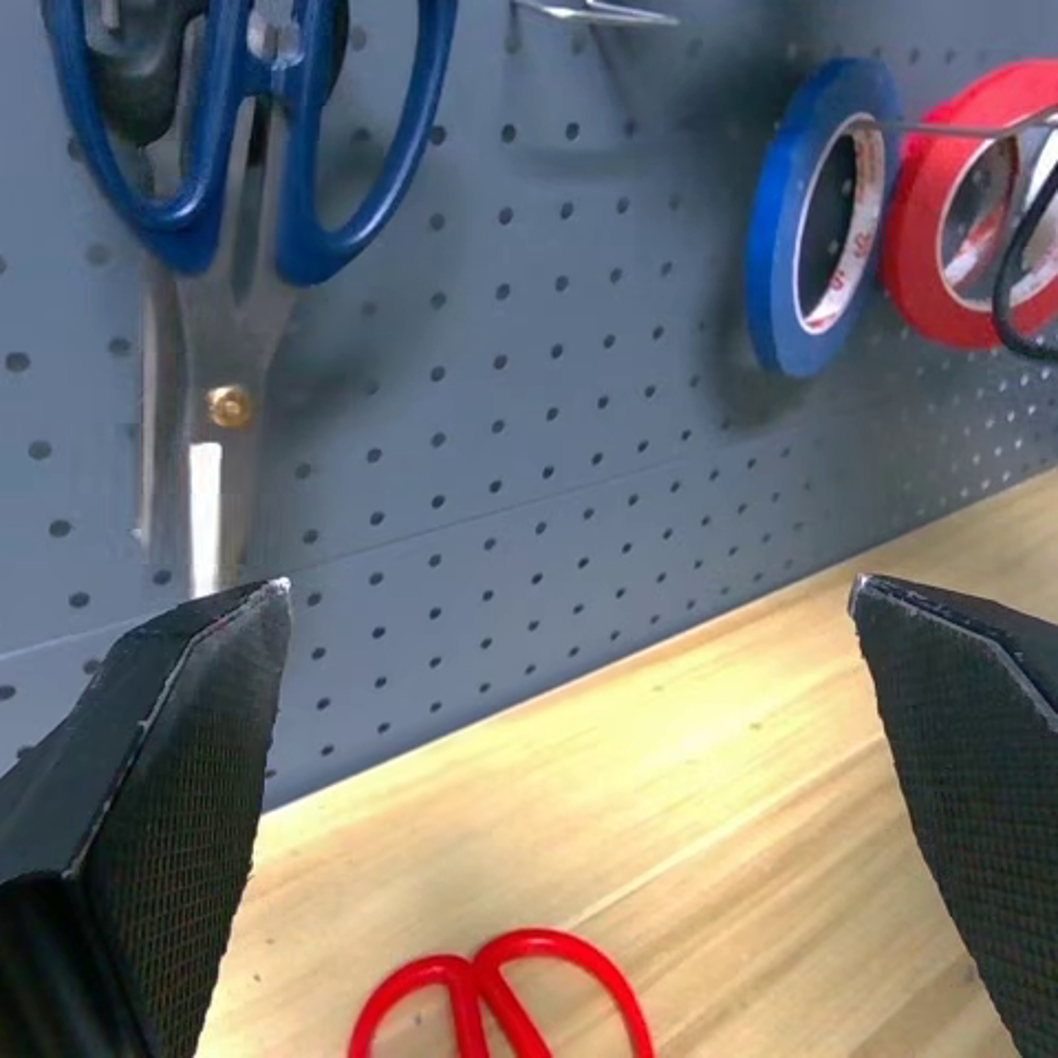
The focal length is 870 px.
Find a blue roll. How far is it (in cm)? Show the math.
Location: (849, 93)
Edges: (782, 371), (854, 60)
Span in the image = √((854 − 782)² + (371 − 60)²) = 319 px
Actual span ≈ 11.5 cm
Distance = focal length × actual span ÷ span in the image = 870 × 11.5 ÷ 319 = 31.4 cm
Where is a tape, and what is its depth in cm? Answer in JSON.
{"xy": [926, 285], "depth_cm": 37.7}
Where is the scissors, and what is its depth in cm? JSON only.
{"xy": [472, 979], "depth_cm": 27.4}
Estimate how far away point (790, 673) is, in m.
0.402
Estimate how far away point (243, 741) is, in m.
0.088
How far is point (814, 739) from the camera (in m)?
0.373
